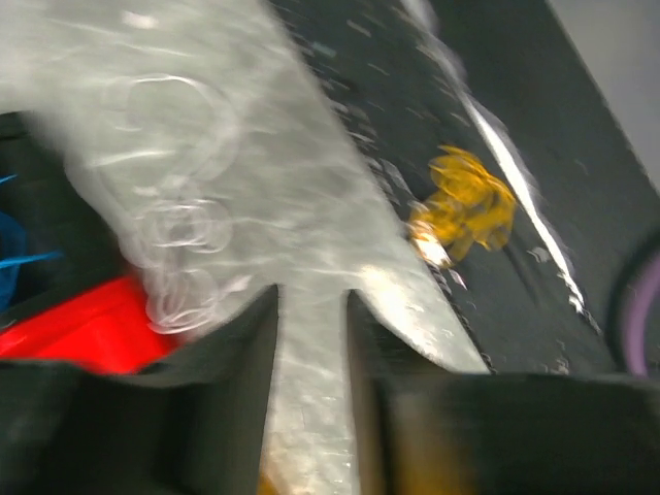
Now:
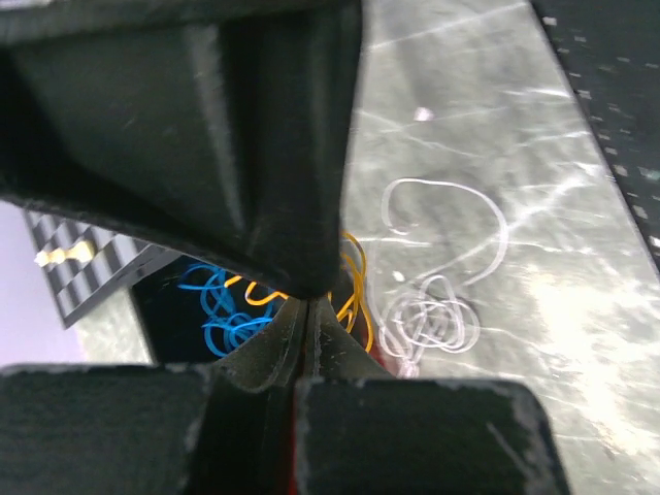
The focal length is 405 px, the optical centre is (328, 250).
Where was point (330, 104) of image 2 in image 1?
moved
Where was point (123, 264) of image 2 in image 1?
out of view
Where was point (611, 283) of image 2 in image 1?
[317, 151]
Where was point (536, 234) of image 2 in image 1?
[256, 120]
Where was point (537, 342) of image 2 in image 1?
[277, 221]
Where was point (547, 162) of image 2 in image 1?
[251, 52]
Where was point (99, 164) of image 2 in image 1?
moved
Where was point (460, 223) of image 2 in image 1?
[192, 123]
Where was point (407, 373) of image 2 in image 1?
[176, 291]
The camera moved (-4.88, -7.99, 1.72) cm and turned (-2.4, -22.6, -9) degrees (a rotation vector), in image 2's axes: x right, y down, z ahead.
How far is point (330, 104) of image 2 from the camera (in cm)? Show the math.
Same point in image 1: it moved, so can't triangulate
Estimated depth ~ 7.6 cm
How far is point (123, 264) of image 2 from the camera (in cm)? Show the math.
Same point in image 1: out of view, so can't triangulate
Estimated depth ~ 45.9 cm
